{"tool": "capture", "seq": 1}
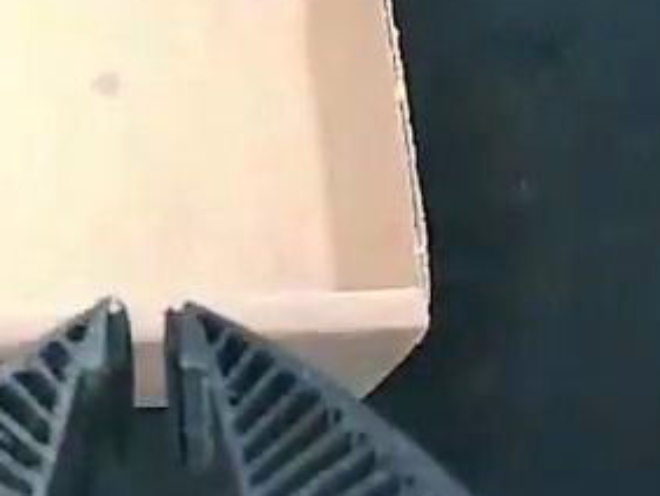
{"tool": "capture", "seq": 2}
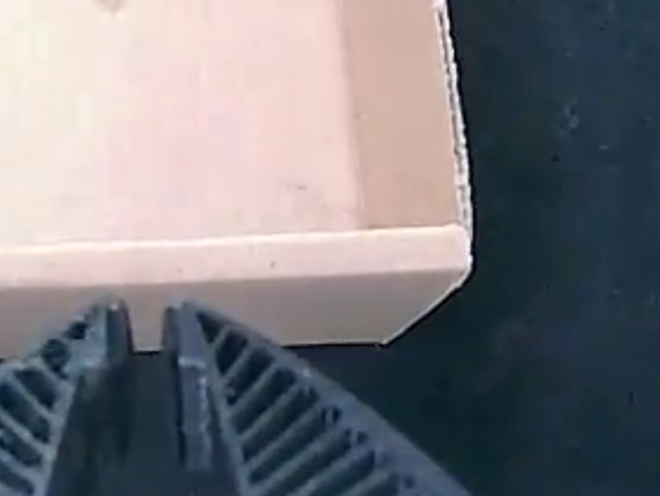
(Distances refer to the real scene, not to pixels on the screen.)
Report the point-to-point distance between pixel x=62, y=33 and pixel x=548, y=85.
102 millimetres
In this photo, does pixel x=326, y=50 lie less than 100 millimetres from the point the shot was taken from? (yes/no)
No
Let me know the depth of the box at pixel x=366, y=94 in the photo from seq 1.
209 millimetres
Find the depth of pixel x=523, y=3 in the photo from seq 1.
270 millimetres
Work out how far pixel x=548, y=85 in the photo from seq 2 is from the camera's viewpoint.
229 millimetres
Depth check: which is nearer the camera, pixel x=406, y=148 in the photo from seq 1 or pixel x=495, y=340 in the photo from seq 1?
Pixel x=406, y=148 in the photo from seq 1
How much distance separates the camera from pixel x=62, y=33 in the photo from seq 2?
209 millimetres
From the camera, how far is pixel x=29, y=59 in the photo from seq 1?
237 millimetres
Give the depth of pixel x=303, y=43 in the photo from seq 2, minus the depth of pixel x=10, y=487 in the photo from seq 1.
119 millimetres
